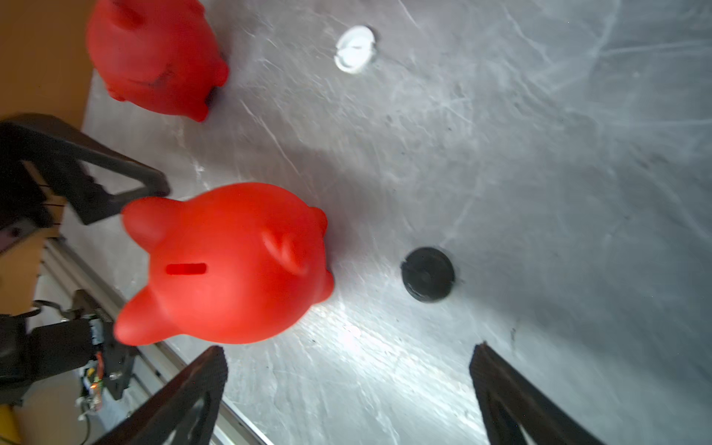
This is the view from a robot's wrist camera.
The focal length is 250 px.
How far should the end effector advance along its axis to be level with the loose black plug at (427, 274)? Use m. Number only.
0.073
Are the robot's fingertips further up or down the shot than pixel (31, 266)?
down
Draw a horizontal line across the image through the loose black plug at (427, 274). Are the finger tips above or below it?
below
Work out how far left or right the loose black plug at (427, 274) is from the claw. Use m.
0.052 right
